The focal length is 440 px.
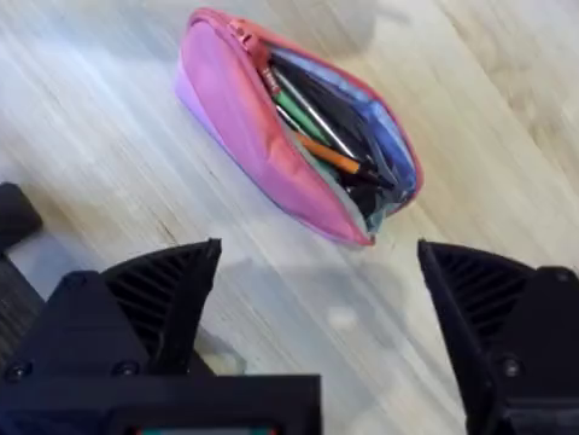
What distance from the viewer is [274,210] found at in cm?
40.5

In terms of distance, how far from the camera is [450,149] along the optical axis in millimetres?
421

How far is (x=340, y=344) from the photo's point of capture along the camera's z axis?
1.342 ft

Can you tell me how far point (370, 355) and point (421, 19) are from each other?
12.86 inches

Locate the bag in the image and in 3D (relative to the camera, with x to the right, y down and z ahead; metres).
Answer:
(249, 133), at (-0.031, -0.064, 0.339)

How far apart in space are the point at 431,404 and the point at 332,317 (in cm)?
12.8

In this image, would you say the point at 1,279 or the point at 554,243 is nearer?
the point at 554,243

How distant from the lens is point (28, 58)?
0.39m

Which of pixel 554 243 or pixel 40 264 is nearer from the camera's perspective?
pixel 40 264

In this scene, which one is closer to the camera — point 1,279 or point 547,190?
point 547,190

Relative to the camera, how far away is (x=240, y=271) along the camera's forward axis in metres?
0.40

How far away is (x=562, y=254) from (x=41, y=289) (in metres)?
0.49

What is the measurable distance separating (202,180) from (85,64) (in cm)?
14.1

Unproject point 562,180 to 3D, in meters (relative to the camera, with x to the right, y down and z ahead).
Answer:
(0.277, -0.037, 0.431)

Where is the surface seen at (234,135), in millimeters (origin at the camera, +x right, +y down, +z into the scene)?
(-44, -66, 357)

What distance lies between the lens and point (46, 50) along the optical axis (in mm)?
390

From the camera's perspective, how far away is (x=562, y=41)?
434mm

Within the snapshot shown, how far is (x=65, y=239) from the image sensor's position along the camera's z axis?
1.277 feet
